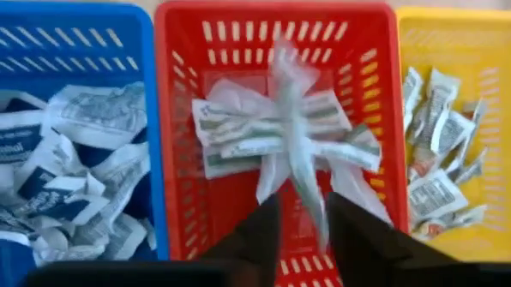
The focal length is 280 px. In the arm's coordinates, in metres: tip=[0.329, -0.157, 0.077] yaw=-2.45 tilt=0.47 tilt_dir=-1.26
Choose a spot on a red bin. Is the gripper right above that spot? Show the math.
Red bin: at (274, 13)
Where the gripper would land: (274, 194)
Error right in the picture ≈ -0.007 m
Error up in the picture ≈ 0.087 m
Picture right, in the arm's axes = (cos(yaw), sin(yaw)) = (cos(-2.45), sin(-2.45)) = (-0.770, -0.638)
Picture up, in the arm's axes = (-sin(yaw), cos(yaw)) = (0.638, -0.770)
Move = error right · picture right + error up · picture up = -0.007 · (-0.770, -0.638) + 0.087 · (0.638, -0.770) = (0.061, -0.063) m
New position = tip + move = (0.329, -0.157) + (0.061, -0.063) = (0.390, -0.220) m
Length of the move = √(0.061² + (-0.063)²) = 0.088 m
Lined up (within 0.02 m)? 0.088 ≥ 0.02, so no
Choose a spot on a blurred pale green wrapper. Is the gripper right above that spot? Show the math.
Blurred pale green wrapper: at (294, 136)
Where the gripper would land: (274, 194)
Error right in the picture ≈ 0.006 m
Error up in the picture ≈ 0.031 m
Picture right, in the arm's axes = (cos(yaw), sin(yaw)) = (cos(-2.45), sin(-2.45)) = (-0.770, -0.638)
Picture up, in the arm's axes = (-sin(yaw), cos(yaw)) = (0.638, -0.770)
Move = error right · picture right + error up · picture up = 0.006 · (-0.770, -0.638) + 0.031 · (0.638, -0.770) = (0.015, -0.028) m
New position = tip + move = (0.329, -0.157) + (0.015, -0.028) = (0.344, -0.185) m
Length of the move = √(0.015² + (-0.028)²) = 0.032 m
Lined up (within 0.02 m)? 0.032 ≥ 0.02, so no
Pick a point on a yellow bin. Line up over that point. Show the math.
Yellow bin: at (480, 20)
Where the gripper would land: (274, 194)
Error right in the picture ≈ 0.103 m
Error up in the picture ≈ 0.094 m
Picture right, in the arm's axes = (cos(yaw), sin(yaw)) = (cos(-2.45), sin(-2.45)) = (-0.770, -0.638)
Picture up, in the arm's axes = (-sin(yaw), cos(yaw)) = (0.638, -0.770)
Move = error right · picture right + error up · picture up = 0.103 · (-0.770, -0.638) + 0.094 · (0.638, -0.770) = (-0.019, -0.138) m
New position = tip + move = (0.329, -0.157) + (-0.019, -0.138) = (0.310, -0.295) m
Length of the move = √((-0.019)² + (-0.138)²) = 0.139 m
Already lined up (within 0.02 m)? 0.139 ≥ 0.02, so no
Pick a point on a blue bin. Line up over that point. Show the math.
Blue bin: at (51, 20)
Where the gripper would land: (274, 194)
Error right in the picture ≈ -0.102 m
Error up in the picture ≈ 0.076 m
Picture right, in the arm's axes = (cos(yaw), sin(yaw)) = (cos(-2.45), sin(-2.45)) = (-0.770, -0.638)
Picture up, in the arm's axes = (-sin(yaw), cos(yaw)) = (0.638, -0.770)
Move = error right · picture right + error up · picture up = -0.102 · (-0.770, -0.638) + 0.076 · (0.638, -0.770) = (0.127, 0.007) m
New position = tip + move = (0.329, -0.157) + (0.127, 0.007) = (0.456, -0.150) m
Length of the move = √(0.127² + 0.007²) = 0.127 m
Already lined up (within 0.02 m)? 0.127 ≥ 0.02, so no
